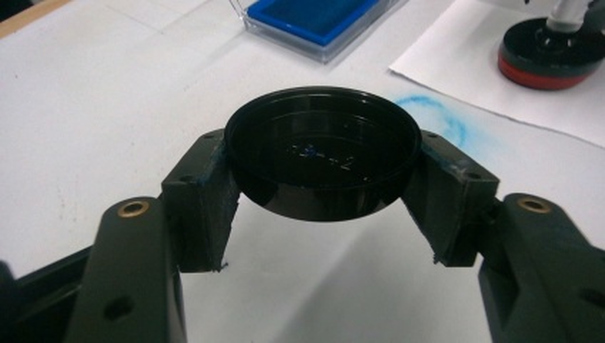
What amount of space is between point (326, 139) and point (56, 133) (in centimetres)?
22.0

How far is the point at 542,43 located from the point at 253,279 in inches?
8.19

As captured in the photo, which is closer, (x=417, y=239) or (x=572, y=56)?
(x=417, y=239)

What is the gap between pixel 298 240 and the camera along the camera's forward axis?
15.3 centimetres

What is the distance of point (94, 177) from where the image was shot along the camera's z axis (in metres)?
0.19

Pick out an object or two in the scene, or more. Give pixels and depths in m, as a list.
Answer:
- stamp [550, 47]: 0.176 m
- round black lid [321, 140]: 0.098 m

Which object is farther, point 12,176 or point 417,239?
point 12,176

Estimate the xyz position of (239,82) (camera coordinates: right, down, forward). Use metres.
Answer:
(-0.046, -0.065, 0.225)

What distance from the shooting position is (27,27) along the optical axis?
1.035 feet

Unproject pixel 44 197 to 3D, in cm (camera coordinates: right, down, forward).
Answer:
(-15.7, 1.6, 18.7)

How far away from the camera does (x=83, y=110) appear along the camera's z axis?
230 millimetres

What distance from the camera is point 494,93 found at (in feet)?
0.62

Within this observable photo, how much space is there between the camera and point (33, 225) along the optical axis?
177mm

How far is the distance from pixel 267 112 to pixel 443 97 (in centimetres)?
14.2

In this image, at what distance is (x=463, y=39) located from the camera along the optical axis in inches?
8.68

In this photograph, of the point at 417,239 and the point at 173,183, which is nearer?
the point at 173,183

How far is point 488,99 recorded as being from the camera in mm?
187

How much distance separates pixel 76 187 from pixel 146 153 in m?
0.05
